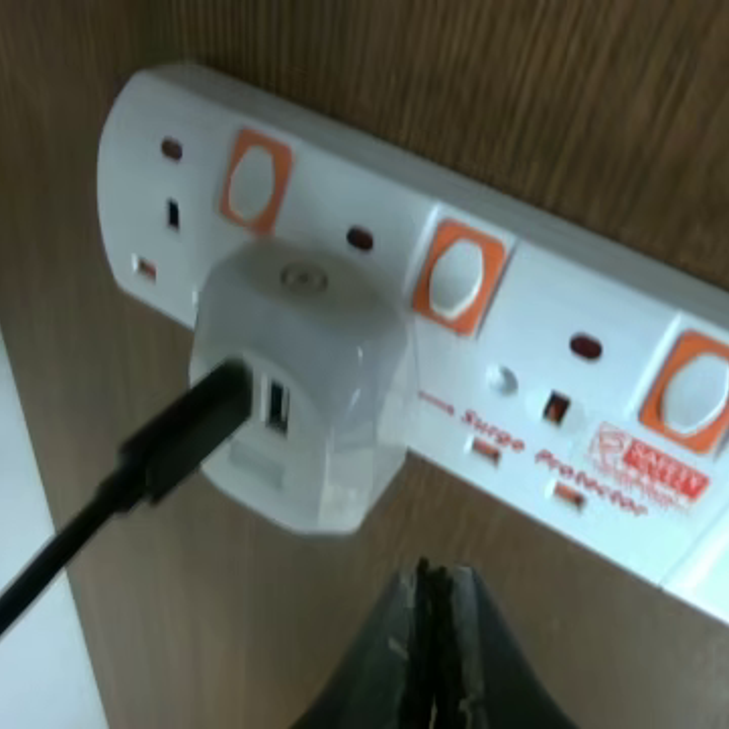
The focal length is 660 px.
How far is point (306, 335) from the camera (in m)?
0.13
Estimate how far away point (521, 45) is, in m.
0.13
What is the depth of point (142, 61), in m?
0.18
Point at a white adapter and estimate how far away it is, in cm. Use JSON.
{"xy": [296, 316], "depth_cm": 12.6}
